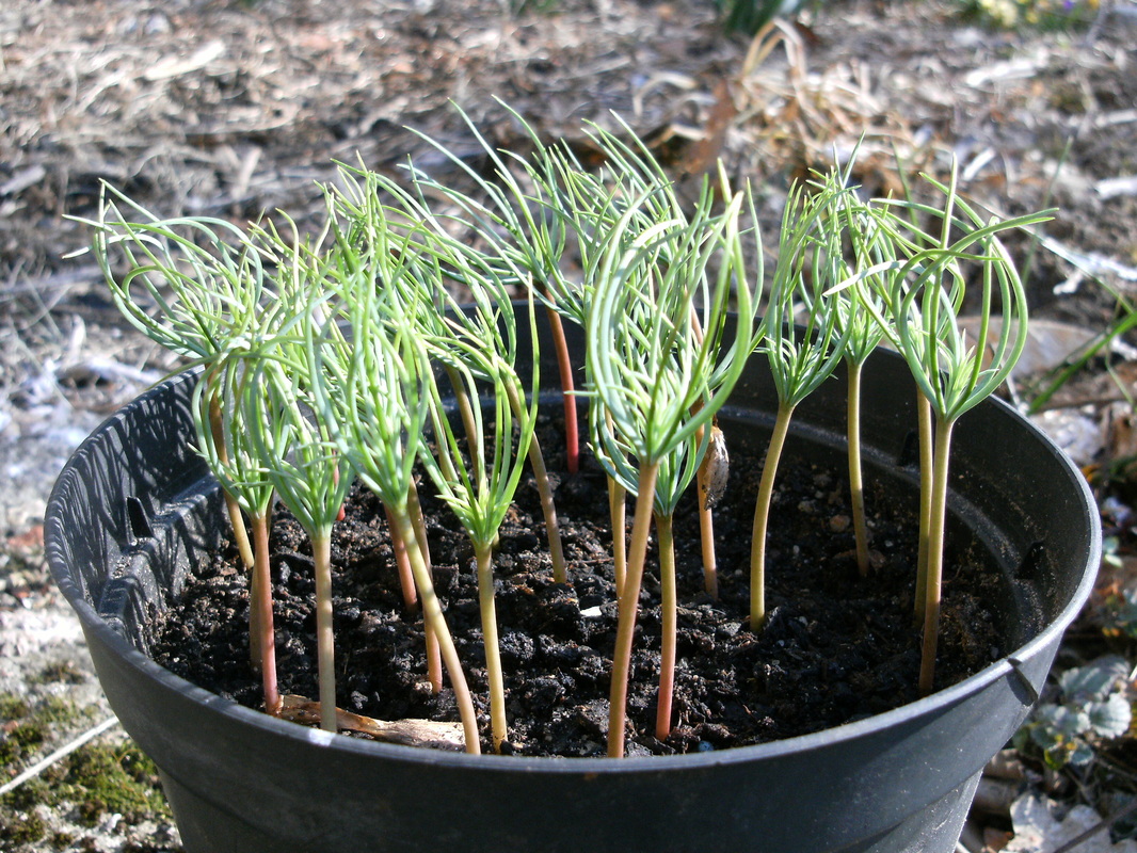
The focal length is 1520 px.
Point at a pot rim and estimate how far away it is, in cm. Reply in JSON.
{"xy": [530, 760], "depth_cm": 22.1}
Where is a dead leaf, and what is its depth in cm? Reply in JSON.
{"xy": [379, 728], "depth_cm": 27.3}
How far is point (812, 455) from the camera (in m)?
0.364
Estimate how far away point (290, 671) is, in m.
0.300
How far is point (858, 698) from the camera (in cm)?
28.7
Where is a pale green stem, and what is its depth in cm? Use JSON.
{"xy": [629, 610], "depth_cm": 24.4}
